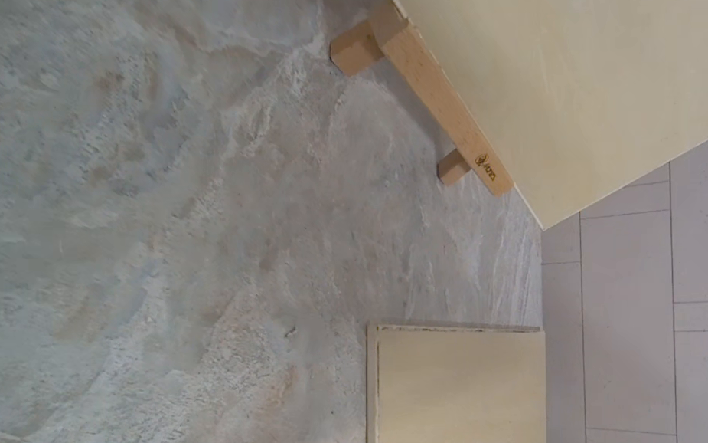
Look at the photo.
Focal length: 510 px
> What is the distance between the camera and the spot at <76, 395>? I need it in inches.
7.1 inches.
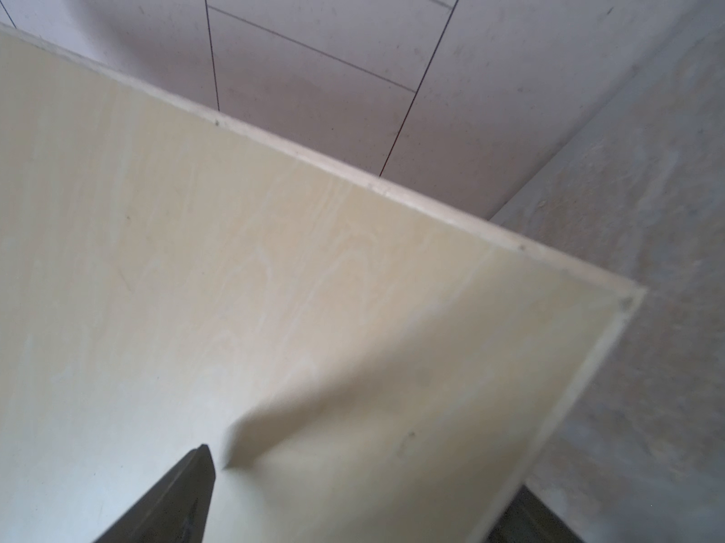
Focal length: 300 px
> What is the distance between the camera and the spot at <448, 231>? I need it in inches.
2.7 inches.
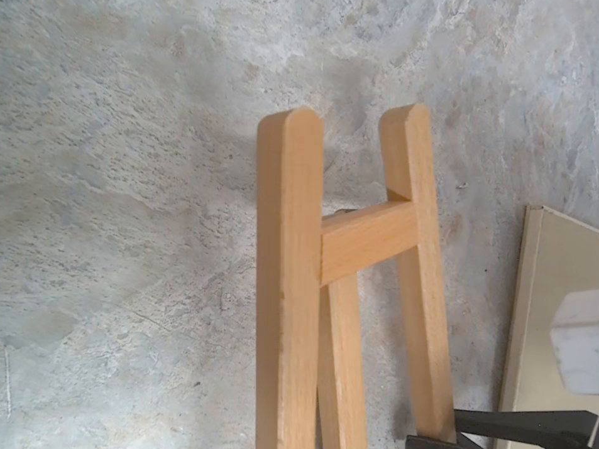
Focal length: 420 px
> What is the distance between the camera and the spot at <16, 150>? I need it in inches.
5.4 inches.
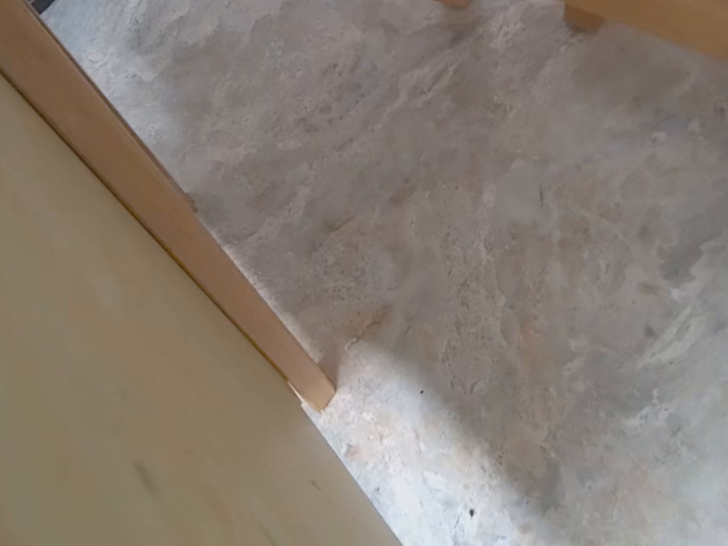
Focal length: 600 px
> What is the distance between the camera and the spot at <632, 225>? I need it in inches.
10.0 inches.
